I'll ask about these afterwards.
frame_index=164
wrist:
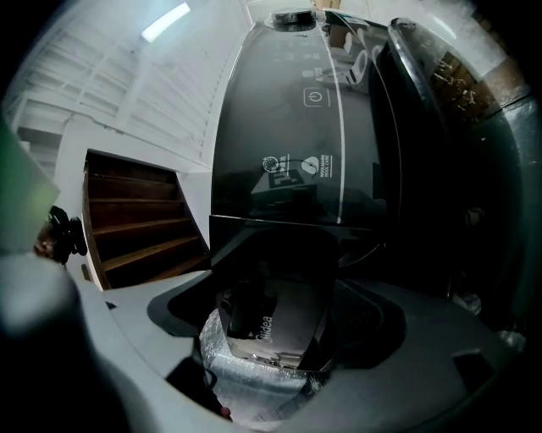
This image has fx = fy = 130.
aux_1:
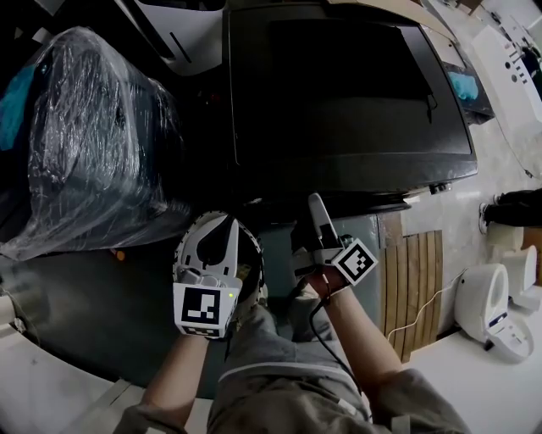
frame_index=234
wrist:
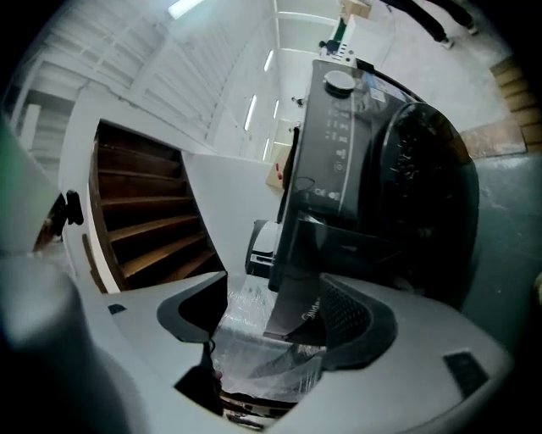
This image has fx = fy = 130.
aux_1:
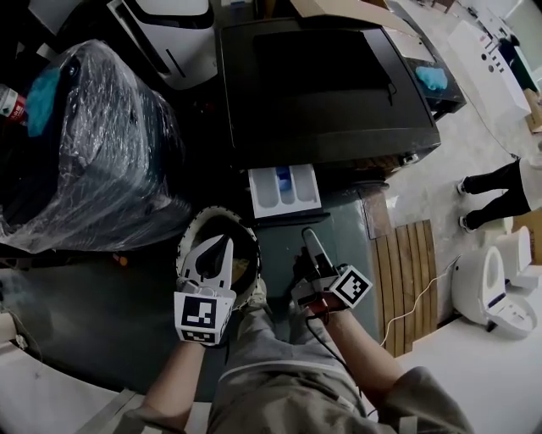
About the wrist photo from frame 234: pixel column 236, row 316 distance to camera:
0.43 meters
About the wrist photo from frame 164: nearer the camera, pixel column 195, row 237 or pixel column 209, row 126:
pixel column 195, row 237
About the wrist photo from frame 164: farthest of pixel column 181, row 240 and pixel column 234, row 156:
pixel column 181, row 240
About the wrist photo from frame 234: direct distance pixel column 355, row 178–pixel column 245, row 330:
0.59 meters
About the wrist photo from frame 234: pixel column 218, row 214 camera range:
1.68 meters
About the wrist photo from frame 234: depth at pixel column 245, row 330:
0.38 meters
